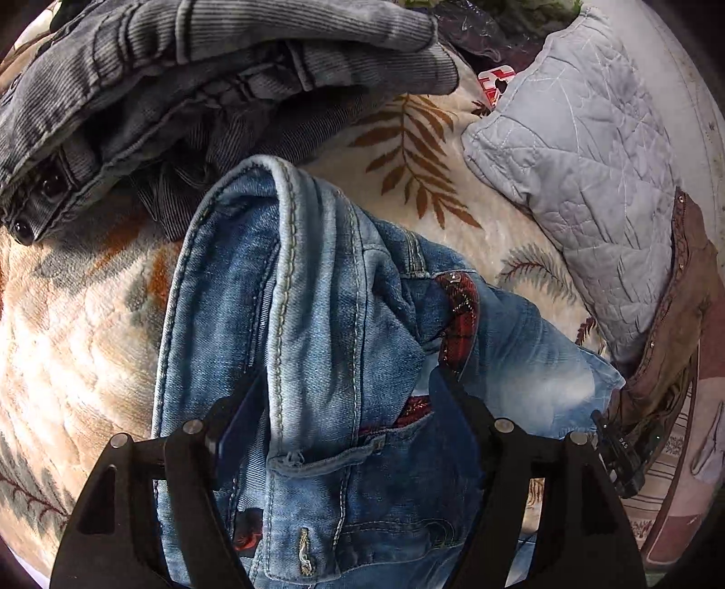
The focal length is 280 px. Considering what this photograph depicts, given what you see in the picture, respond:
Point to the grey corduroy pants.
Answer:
(204,68)

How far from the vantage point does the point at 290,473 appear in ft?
0.304

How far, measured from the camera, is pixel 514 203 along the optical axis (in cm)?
26.3

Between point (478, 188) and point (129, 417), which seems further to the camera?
point (478, 188)

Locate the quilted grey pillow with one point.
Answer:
(589,159)

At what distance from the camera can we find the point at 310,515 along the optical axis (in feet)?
0.323

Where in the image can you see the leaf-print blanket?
(68, 340)

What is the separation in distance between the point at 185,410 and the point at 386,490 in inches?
4.27

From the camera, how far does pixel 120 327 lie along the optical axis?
0.087m

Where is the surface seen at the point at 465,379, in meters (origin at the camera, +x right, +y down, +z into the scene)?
(0.065, 0.046, 0.140)

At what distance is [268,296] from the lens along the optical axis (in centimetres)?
12.0

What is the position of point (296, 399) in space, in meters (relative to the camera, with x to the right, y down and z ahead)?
(-0.018, 0.037, 0.093)

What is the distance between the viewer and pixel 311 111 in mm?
121

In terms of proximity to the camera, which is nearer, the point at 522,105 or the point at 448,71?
the point at 448,71

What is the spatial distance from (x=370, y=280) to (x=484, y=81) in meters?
0.386

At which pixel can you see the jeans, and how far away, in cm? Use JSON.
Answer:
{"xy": [317, 317], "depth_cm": 9.8}

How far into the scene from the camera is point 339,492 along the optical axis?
0.356 ft

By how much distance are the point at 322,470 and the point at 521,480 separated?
0.078 meters

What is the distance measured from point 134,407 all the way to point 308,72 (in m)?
0.133

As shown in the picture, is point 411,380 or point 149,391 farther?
point 411,380

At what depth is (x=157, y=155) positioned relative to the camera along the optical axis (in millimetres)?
72
